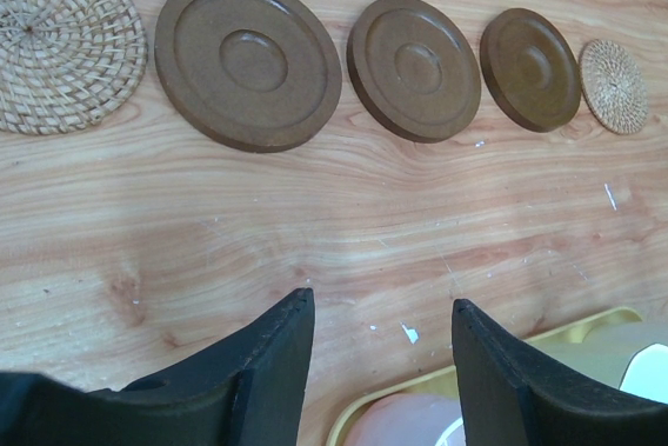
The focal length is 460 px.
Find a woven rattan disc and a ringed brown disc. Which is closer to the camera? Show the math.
Woven rattan disc: at (609, 72), depth ≈ 44.9 cm
Ringed brown disc: at (529, 65), depth ≈ 39.4 cm
Depths: 39.4 < 44.9
Closer to the camera: ringed brown disc
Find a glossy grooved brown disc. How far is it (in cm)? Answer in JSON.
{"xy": [247, 60], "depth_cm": 27.2}
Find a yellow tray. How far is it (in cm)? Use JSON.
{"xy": [440, 383], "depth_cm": 29.8}
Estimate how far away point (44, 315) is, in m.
0.21
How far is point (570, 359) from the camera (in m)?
0.26
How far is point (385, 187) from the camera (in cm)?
31.1
